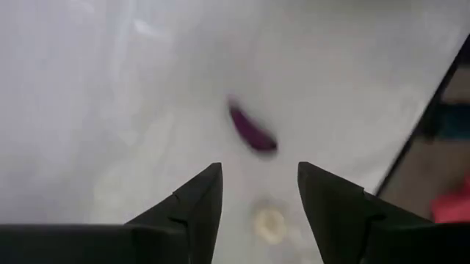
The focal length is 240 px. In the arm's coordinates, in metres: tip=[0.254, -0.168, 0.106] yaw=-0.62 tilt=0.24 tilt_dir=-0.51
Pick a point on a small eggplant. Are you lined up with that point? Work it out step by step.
Small eggplant: pixel (252, 130)
Where the gripper would land: (220, 119)
Offset right in the picture ≈ 0.028 m
Offset up in the picture ≈ -0.012 m
Picture right, in the arm's axes = (cos(yaw), sin(yaw)) = (cos(-0.62), sin(-0.62)) = (0.814, -0.581)
Picture up, in the arm's axes = (-sin(yaw), cos(yaw)) = (0.581, 0.814)
Move = offset right × picture right + offset up × picture up = 0.028 × (0.814, -0.581) + (-0.012) × (0.581, 0.814) = (0.016, -0.026) m
New position = tip + move = (0.254, -0.168) + (0.016, -0.026) = (0.270, -0.194) m
Distance to move = √(0.016² + (-0.026)²) = 0.031 m
Lined up (within 0.02 m)? 0.031 ≥ 0.02, so no
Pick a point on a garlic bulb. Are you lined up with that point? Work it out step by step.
Garlic bulb: pixel (269, 224)
Where the gripper would land: (220, 119)
Offset right in the picture ≈ 0.050 m
Offset up in the picture ≈ -0.123 m
Picture right, in the arm's axes = (cos(yaw), sin(yaw)) = (cos(-0.62), sin(-0.62)) = (0.814, -0.581)
Picture up, in the arm's axes = (-sin(yaw), cos(yaw)) = (0.581, 0.814)
Move = offset right × picture right + offset up × picture up = 0.050 × (0.814, -0.581) + (-0.123) × (0.581, 0.814) = (-0.031, -0.129) m
New position = tip + move = (0.254, -0.168) + (-0.031, -0.129) = (0.223, -0.297) m
Distance to move = √((-0.031)² + (-0.129)²) = 0.133 m
Lined up (within 0.02 m)? 0.133 ≥ 0.02, so no
